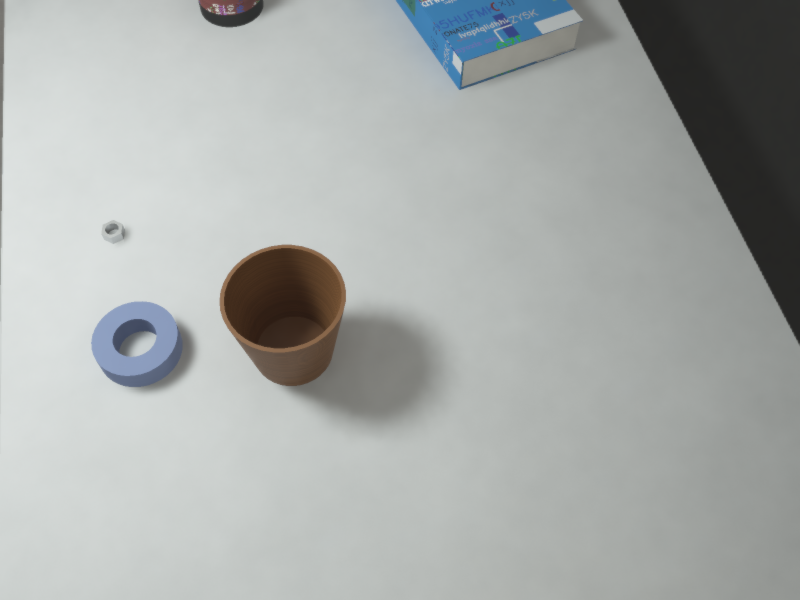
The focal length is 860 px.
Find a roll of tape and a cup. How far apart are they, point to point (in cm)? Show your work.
Roll of tape: at (128, 325), depth ≈ 64.9 cm
Cup: at (285, 311), depth ≈ 66.0 cm
Gap in the image plane ≈ 11.7 cm
Depth gap = 66.0 - 64.9 = 1.1 cm
Total distance = √(gap in the image plane² + depth gap²) = √(11.7² + 1.1²) = 11.8 cm
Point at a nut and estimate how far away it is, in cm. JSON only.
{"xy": [111, 227], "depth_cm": 70.7}
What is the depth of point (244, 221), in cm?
71.7
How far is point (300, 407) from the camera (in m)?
0.631
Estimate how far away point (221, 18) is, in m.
0.828
